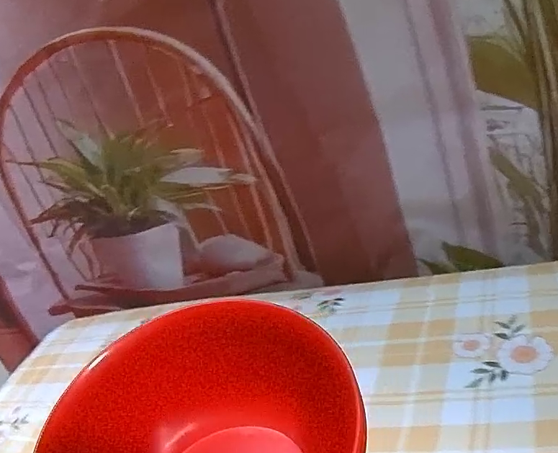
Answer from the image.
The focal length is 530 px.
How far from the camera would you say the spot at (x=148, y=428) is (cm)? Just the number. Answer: 18.8
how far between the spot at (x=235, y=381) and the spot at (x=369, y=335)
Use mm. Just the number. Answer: 232
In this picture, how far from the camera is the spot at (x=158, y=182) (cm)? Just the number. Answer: 60.9
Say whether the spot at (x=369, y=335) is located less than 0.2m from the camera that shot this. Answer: No.
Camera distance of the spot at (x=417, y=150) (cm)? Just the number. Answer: 48.8
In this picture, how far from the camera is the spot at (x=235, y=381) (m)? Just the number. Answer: 0.189
